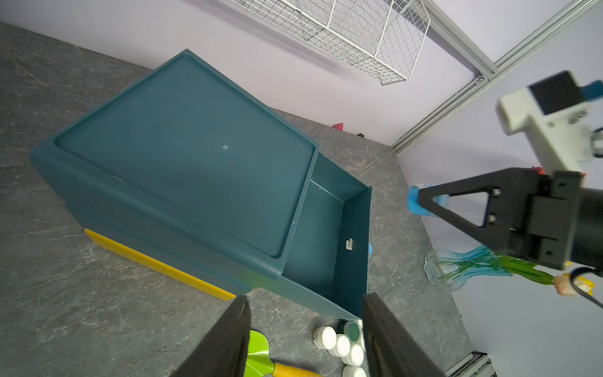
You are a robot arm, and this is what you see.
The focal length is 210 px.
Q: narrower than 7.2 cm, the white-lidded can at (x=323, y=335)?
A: Yes
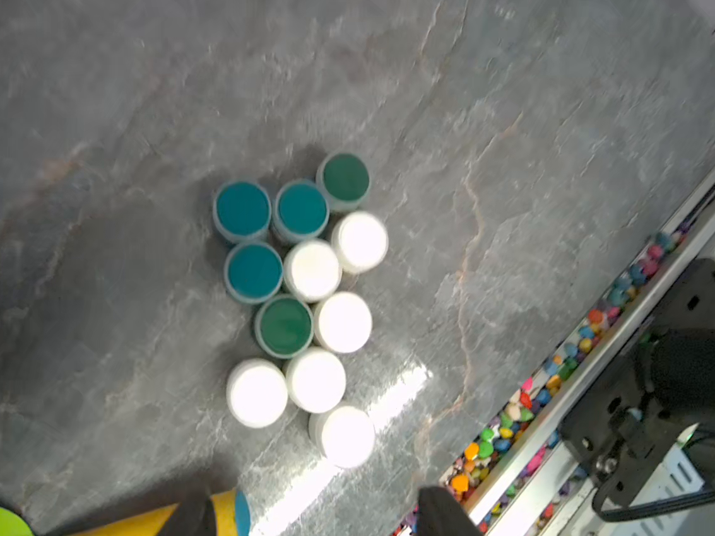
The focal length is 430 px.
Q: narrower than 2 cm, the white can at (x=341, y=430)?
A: No
